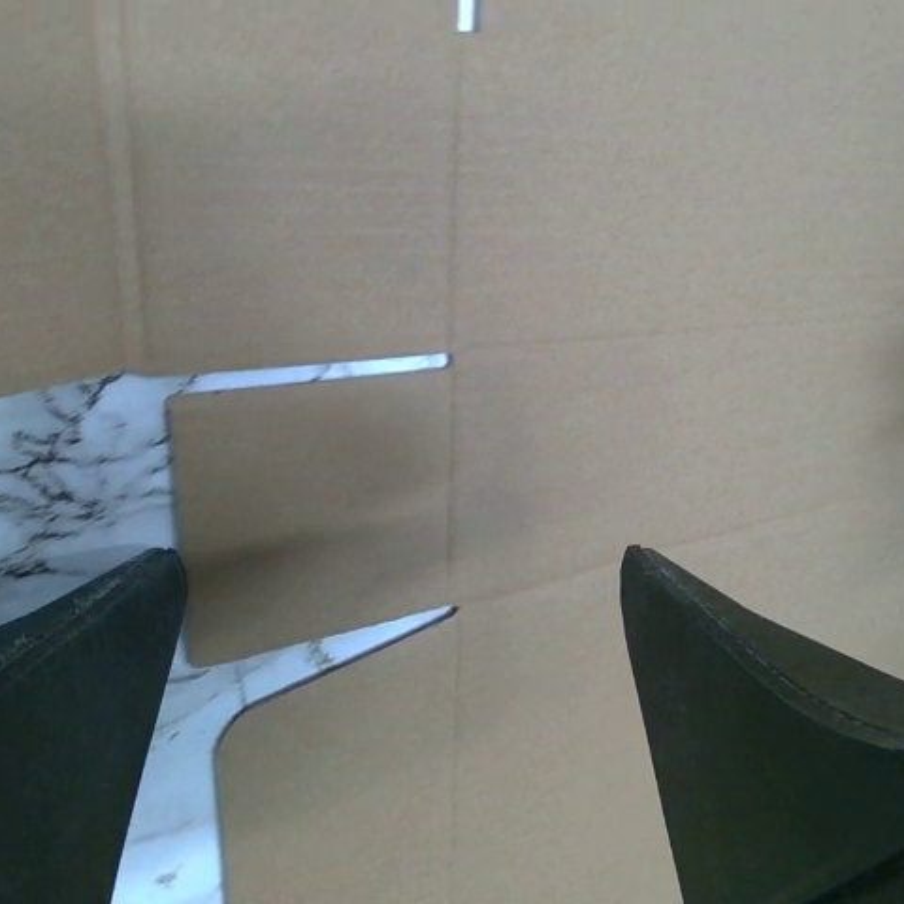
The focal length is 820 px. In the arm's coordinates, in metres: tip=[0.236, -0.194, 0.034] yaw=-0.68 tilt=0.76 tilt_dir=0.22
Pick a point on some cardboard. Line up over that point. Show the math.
Cardboard: at (731, 217)
Going straight down, the gripper lands at: (341, 523)
Offset right in the image ≈ 0.105 m
Offset up in the image ≈ 0.061 m
Image right, in the arm's axes = (cos(yaw), sin(yaw)) = (cos(-0.68), sin(-0.68)) = (0.778, -0.629)
Image up, in the arm's axes = (-sin(yaw), cos(yaw)) = (0.629, 0.778)
Move = offset right × image right + offset up × image up = 0.105 × (0.778, -0.629) + 0.061 × (0.629, 0.778) = (0.120, -0.019) m
Goal = tip + move = (0.236, -0.194) + (0.120, -0.019) = (0.356, -0.213) m
Distance to move = √(0.120² + (-0.019)²) = 0.121 m
Already lined up (within 0.02 m)? 0.121 ≥ 0.02, so no
